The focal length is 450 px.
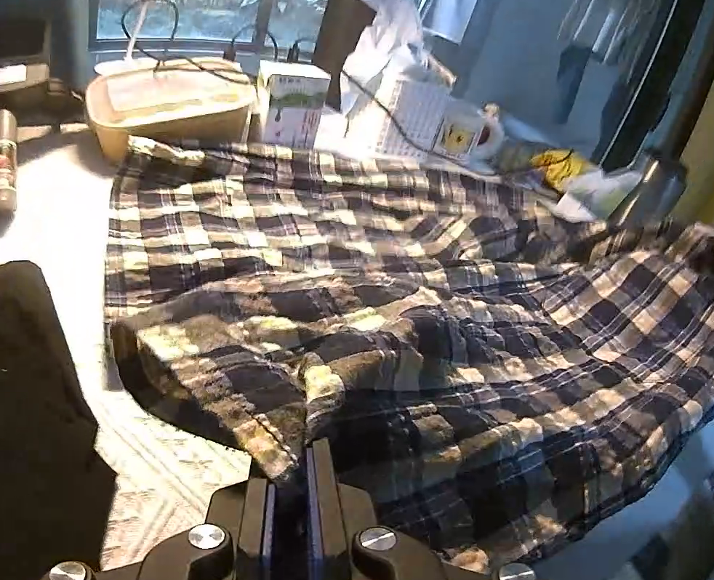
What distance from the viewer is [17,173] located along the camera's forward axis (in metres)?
0.33

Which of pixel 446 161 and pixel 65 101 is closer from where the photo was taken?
pixel 65 101

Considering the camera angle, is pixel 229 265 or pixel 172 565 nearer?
pixel 172 565

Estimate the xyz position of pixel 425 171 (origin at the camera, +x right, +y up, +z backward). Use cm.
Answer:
(7.6, 12.8, -46.7)

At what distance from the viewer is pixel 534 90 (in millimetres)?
2009

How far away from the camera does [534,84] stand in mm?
1998

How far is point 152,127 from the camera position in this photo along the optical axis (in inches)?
14.06

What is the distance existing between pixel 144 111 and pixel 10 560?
0.38m

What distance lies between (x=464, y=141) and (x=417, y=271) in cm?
33.4

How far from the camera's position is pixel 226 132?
40.4cm

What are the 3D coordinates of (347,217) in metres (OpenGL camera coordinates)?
(-0.008, 0.063, -0.387)

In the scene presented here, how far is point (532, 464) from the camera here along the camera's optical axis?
0.18 metres

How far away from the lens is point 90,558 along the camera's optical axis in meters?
0.14

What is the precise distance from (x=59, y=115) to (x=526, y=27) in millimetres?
2283

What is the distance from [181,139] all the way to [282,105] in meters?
0.11

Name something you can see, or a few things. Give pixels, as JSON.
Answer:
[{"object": "plaid pants", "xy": [405, 308]}]

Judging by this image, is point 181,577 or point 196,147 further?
point 196,147

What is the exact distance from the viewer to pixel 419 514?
0.497ft
